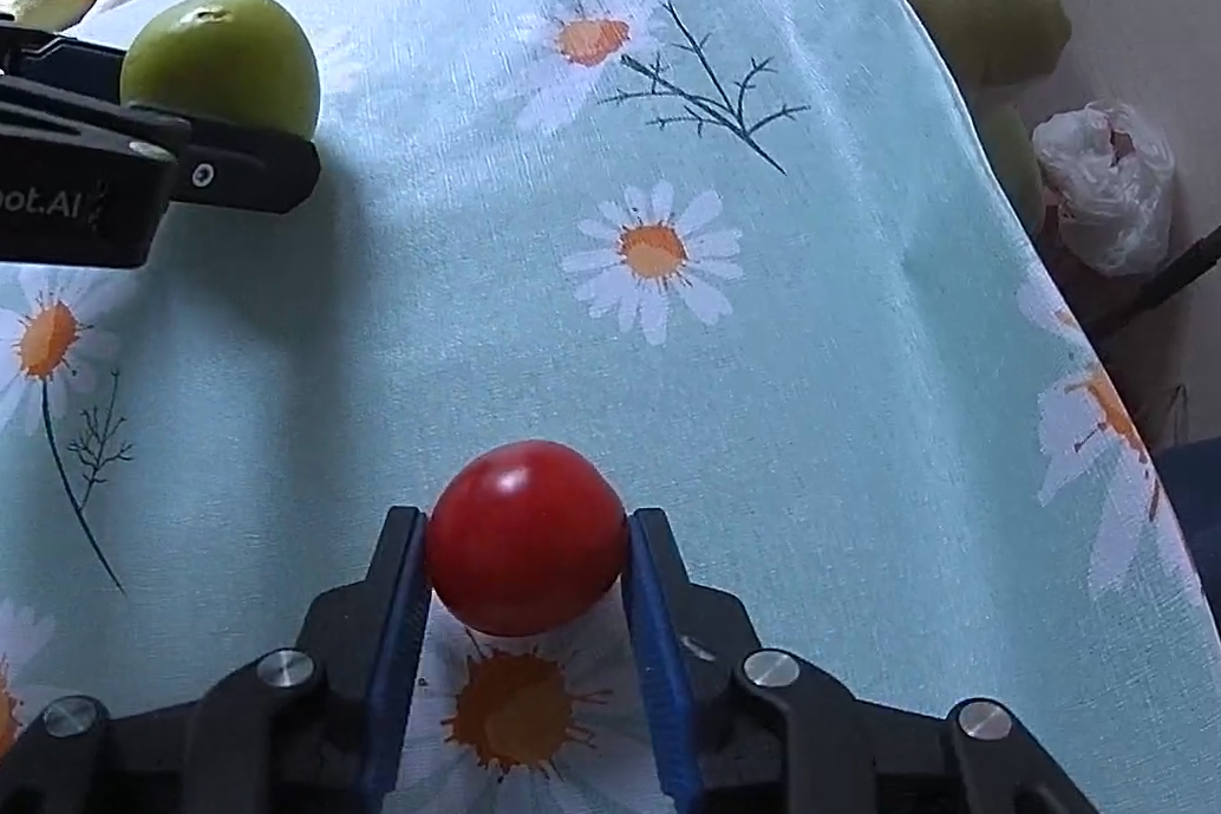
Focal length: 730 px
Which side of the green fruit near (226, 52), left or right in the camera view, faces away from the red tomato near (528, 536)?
left
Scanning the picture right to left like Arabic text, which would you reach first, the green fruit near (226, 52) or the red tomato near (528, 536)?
the red tomato
